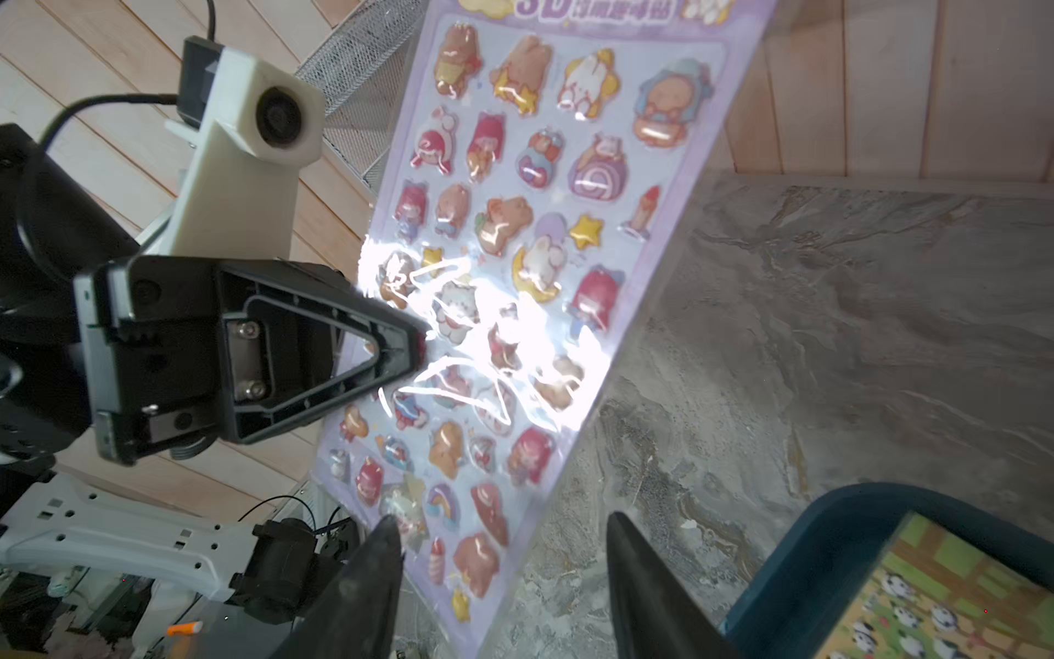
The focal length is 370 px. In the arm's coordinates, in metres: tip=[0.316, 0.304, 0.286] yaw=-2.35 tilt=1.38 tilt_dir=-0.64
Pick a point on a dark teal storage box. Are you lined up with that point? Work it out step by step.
Dark teal storage box: pixel (856, 513)
Where the gripper would land if lowered vertically: (527, 548)
Error right in the picture ~ 0.099 m
Error up in the picture ~ 0.064 m
Picture right, in the arm's axes = (cos(yaw), sin(yaw)) = (cos(-2.35), sin(-2.35)) = (-0.703, -0.711)
Picture up, in the arm's axes = (-sin(yaw), cos(yaw)) = (0.711, -0.703)
Move = error right * picture right + error up * picture up = 0.099 * (-0.703, -0.711) + 0.064 * (0.711, -0.703) = (-0.024, -0.115) m
Goal = tip + move = (0.316, 0.304) + (-0.024, -0.115) = (0.292, 0.189) m
Length of the move = sqrt((-0.024)**2 + (-0.115)**2) = 0.117 m
Lined up (within 0.02 m)? 0.117 >= 0.02, so no
